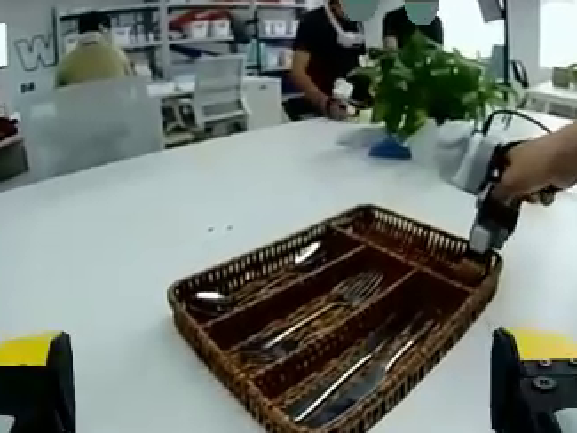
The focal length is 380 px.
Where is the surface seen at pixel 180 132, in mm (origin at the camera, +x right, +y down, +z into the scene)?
(-881, -679, 2904)

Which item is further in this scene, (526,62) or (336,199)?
(526,62)

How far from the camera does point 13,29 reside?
322.1cm

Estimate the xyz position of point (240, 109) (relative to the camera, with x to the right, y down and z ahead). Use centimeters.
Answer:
(-38.6, -86.8, 293.2)

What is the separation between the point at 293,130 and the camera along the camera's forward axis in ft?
4.263

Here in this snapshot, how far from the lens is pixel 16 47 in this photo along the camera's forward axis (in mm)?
3332

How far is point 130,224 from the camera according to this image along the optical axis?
659 mm

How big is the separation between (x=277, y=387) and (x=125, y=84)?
1.095m

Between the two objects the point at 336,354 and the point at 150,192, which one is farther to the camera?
the point at 150,192

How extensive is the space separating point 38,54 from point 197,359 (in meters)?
4.830

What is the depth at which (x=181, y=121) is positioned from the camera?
114.01 inches

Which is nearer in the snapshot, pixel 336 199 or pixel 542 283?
pixel 542 283

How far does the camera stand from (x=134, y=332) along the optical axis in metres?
0.406

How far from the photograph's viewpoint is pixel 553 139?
326 millimetres

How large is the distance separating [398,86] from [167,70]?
4.347m

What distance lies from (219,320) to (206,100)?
2.625 metres

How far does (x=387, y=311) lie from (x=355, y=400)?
12.6cm

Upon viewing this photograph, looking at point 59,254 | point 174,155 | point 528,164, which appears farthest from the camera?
point 174,155

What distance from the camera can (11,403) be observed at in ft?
0.202

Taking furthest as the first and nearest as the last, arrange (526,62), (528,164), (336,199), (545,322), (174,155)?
(526,62) > (174,155) > (336,199) > (545,322) > (528,164)

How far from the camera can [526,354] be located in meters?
0.087

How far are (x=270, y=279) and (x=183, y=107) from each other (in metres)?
2.719

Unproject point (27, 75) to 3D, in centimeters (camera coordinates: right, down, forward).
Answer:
(-321.3, -166.2, 353.4)
